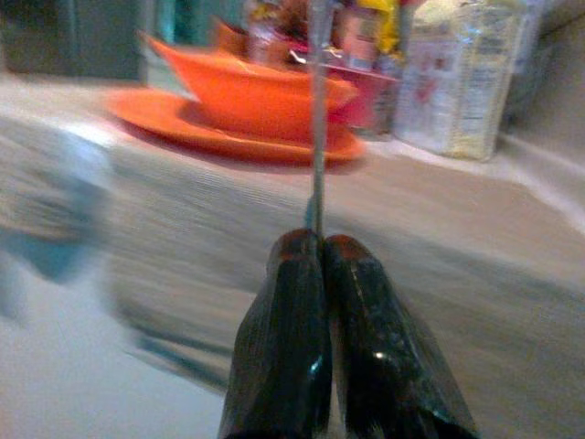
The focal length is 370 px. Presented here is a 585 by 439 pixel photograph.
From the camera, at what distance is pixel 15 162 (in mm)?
255

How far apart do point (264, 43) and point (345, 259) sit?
2.012 ft

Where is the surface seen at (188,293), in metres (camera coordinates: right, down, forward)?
(-0.069, 0.052, 0.246)

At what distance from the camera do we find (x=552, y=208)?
30.6 centimetres

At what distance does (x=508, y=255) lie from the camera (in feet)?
0.634

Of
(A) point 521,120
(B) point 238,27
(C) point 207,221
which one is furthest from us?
(B) point 238,27

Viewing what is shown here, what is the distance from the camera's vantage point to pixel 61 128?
24.3 cm

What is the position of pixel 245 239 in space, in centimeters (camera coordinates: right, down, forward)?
(-2.8, 1.4, 21.8)

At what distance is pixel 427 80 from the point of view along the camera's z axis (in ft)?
1.625

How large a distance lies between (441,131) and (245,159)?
33.6 centimetres

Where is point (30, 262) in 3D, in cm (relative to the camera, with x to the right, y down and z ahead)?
(-23.4, 4.2, 33.1)

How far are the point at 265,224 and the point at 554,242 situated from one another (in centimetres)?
17.6

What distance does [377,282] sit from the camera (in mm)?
70

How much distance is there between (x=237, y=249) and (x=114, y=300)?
0.113 metres

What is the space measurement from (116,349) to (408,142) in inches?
17.72

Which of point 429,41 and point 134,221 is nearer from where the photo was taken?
point 134,221

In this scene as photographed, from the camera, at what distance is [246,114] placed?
0.979 ft

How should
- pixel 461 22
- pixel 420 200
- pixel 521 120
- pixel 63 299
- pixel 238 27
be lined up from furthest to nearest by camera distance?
1. pixel 238 27
2. pixel 521 120
3. pixel 461 22
4. pixel 63 299
5. pixel 420 200

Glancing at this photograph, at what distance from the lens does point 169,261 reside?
0.787 feet

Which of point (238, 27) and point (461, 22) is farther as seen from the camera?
point (238, 27)

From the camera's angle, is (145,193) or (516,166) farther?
(516,166)

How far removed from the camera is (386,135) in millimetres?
566

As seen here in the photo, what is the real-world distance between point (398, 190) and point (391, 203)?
1.40 inches
